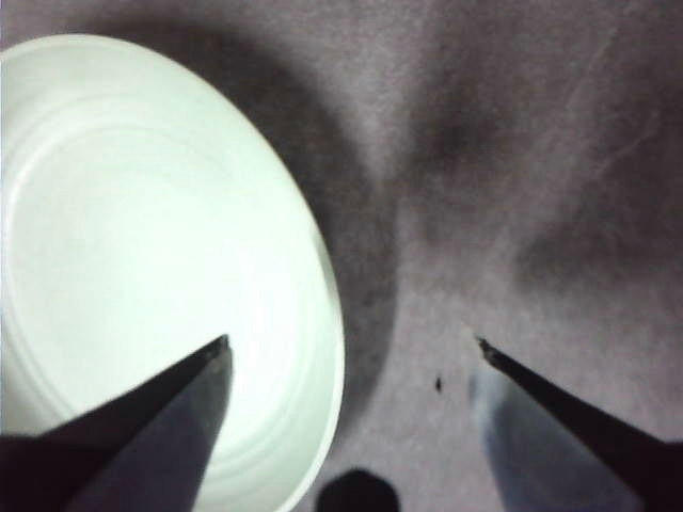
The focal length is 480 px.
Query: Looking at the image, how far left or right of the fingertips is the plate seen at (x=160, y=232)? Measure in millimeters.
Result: 76 mm left
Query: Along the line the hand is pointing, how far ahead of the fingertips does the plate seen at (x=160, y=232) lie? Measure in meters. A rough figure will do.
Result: 0.07 m
